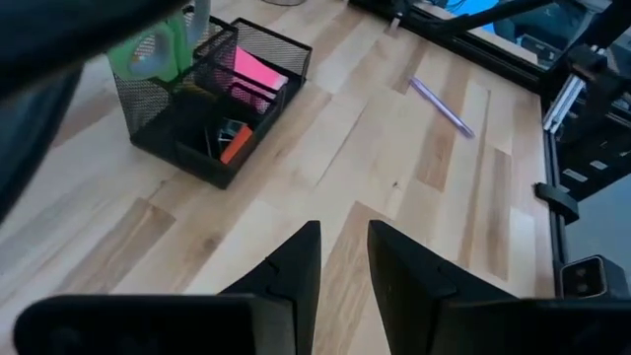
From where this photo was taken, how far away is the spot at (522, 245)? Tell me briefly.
The depth is 36.4 cm.
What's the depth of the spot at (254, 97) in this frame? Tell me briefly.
I'd say 35.5 cm.
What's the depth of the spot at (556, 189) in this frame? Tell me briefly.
The spot at (556, 189) sits about 43.0 cm away.
